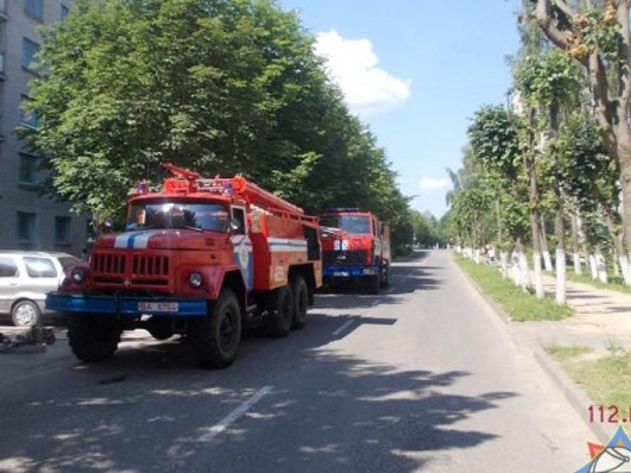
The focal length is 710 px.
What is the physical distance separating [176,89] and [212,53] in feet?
4.47

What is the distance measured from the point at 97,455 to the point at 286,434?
167cm

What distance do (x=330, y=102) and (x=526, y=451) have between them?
78.0ft

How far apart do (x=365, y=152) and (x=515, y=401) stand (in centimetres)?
2850

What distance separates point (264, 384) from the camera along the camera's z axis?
8558 millimetres

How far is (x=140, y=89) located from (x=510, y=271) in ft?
76.7

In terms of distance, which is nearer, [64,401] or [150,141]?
[64,401]

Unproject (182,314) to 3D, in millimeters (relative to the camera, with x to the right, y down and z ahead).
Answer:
(-1693, 992, 8875)

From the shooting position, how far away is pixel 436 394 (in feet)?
27.2

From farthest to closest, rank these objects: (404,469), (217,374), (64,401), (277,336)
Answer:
(277,336)
(217,374)
(64,401)
(404,469)

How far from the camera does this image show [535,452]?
6039 millimetres

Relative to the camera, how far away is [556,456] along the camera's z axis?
595 cm

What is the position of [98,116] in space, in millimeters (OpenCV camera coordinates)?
(-5438, -3010, 17372)

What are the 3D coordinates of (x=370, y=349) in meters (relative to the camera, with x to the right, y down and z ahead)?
(0.91, 1.87, 11.75)

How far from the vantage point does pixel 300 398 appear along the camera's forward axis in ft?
25.7

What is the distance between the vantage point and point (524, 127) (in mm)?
19739

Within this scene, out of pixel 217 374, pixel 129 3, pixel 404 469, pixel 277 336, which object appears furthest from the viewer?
pixel 129 3

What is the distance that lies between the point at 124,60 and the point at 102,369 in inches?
415

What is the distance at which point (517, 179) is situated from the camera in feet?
68.3

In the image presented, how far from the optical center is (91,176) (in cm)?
1871

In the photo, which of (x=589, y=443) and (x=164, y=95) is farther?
(x=164, y=95)

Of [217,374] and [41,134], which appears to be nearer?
[217,374]

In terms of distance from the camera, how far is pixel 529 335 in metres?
13.3
